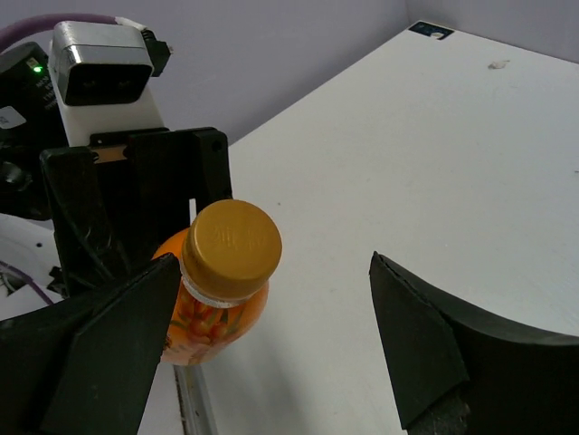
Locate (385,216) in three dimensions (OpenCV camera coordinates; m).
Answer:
(0.135, -0.010, 0.499)

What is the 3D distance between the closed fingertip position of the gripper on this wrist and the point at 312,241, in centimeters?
37.7

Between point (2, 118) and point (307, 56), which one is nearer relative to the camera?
point (2, 118)

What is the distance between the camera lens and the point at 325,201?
564 millimetres

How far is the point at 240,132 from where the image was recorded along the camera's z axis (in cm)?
81.8

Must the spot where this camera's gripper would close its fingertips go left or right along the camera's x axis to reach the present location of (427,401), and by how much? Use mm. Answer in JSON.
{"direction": "right", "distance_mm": 41}

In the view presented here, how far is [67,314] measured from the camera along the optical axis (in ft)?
0.27

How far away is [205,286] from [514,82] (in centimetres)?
62.2

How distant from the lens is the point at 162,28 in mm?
640

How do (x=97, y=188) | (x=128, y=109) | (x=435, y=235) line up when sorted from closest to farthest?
(x=97, y=188)
(x=128, y=109)
(x=435, y=235)

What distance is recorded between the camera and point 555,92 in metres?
0.51

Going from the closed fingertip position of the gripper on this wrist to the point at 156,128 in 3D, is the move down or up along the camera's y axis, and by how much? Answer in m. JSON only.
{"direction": "up", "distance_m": 0.080}

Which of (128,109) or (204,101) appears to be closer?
(128,109)

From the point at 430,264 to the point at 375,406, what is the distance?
0.17 metres

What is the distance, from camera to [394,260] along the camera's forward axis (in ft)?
1.48

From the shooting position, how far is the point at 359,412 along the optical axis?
0.36 m

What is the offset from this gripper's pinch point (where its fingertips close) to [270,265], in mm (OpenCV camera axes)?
(-1, 1, -7)

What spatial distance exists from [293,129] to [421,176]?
303 mm

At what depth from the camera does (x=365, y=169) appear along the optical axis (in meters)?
0.57

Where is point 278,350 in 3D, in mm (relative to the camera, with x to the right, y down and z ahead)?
(-14, 158, 440)

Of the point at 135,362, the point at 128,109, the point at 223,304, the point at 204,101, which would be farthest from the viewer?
the point at 204,101

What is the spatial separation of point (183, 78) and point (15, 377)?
735 mm

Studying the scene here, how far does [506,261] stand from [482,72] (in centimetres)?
37.3

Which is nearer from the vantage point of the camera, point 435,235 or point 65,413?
point 65,413

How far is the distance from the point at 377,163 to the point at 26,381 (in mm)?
552

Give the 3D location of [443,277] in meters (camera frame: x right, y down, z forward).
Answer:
(0.180, 0.064, 0.412)

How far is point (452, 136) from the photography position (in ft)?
1.77
